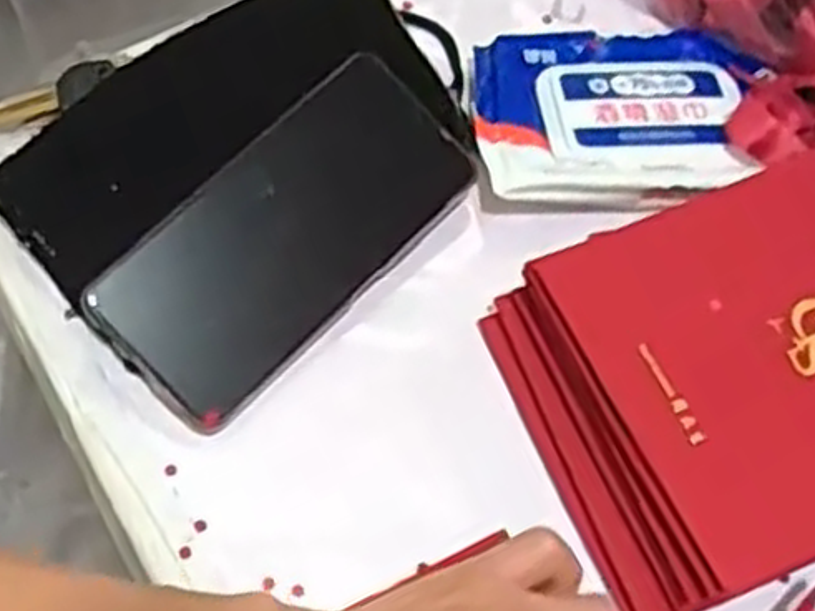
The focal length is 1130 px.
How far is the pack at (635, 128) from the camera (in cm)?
52.5
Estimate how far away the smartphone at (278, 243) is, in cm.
48.0
